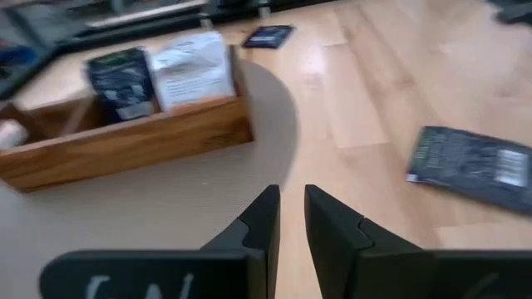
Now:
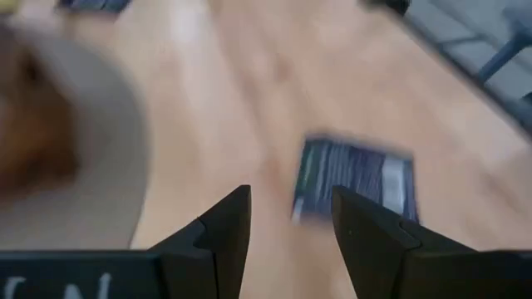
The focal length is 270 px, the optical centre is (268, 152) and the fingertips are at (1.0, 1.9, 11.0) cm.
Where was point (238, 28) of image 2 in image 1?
[370, 52]
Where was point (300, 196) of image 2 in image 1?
[412, 171]
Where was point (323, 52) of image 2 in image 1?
[450, 67]
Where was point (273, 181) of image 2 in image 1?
[391, 159]
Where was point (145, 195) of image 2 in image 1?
[292, 162]
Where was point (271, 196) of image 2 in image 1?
[388, 169]
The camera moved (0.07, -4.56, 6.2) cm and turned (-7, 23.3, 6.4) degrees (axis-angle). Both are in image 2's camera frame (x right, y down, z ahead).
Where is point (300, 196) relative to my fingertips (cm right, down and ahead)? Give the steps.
Match in image 1: (412, 171)
Lens distortion: small
Corrected for the turn = (412, 171) rotated by (7, -23.3, -6.4) degrees = (290, 129)
Parallax in y = 129 - 196 = -67 px
Pixels from centre = 129 - 152 = -23 px
Depth = (focal length * move down - pixels from centre * move ahead) / parallax = (270 * (-4.56) - (-23) * 6.2) / (-67) = (-1231.2 - (-142.6)) / (-67) = -1088.6 / (-67) = 16.2 cm
Right of the camera = (x - centre x) * depth / focal length = (300 - 268) * 16.2 / 270 = 1.9 cm
Down from the camera = (y - centre y) * depth / focal length = (196 - 152) * 16.2 / 270 = 2.6 cm
Offset = (right, down, depth) - fingertips = (1.9, 2.6, 16.2) - (1.0, 1.9, 11.0) = (0.9, 0.7, 5.2) cm
Between the fingers? no
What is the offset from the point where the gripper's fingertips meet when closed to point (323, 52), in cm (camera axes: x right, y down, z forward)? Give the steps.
Match in image 1: (450, 67)
Lens distortion: small
Corrected for the turn = (450, 67) rotated by (7, -23.3, -6.4) degrees = (313, 33)
Parallax in y = 33 - 52 = -19 px
Pixels from centre = 33 - 152 = -119 px
Depth = (focal length * move down - pixels from centre * move ahead) / parallax = (270 * (-4.56) - (-119) * 6.2) / (-19) = (-1231.2 - (-737.8)) / (-19) = -493.4 / (-19) = 26.0 cm
Right of the camera = (x - centre x) * depth / focal length = (323 - 268) * 26.0 / 270 = 5.3 cm
Down from the camera = (y - centre y) * depth / focal length = (52 - 152) * 26.0 / 270 = -9.6 cm
Offset = (right, down, depth) - fingertips = (5.3, -9.6, 26.0) - (1.0, 1.9, 11.0) = (4.3, -11.5, 15.0) cm
Between the fingers? no
